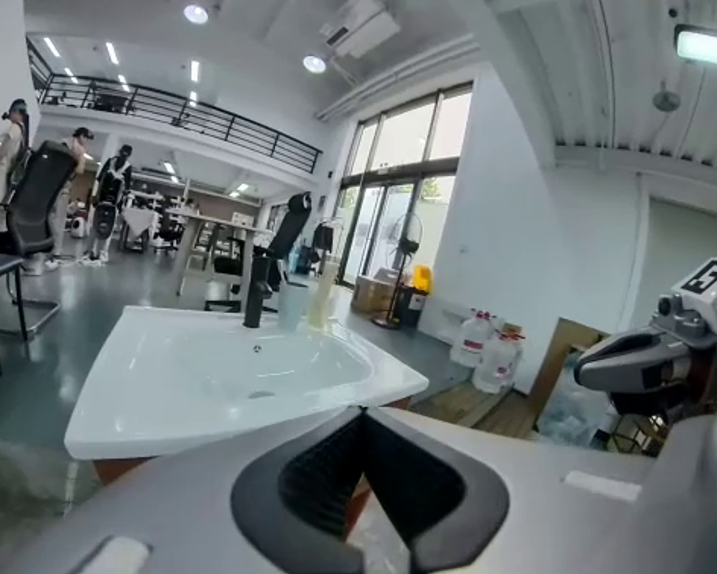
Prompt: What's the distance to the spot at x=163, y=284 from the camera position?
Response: 2.02 metres

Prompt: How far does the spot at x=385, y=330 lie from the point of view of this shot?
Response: 2.61 metres

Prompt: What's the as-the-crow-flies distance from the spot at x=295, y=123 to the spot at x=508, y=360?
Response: 6.75 metres

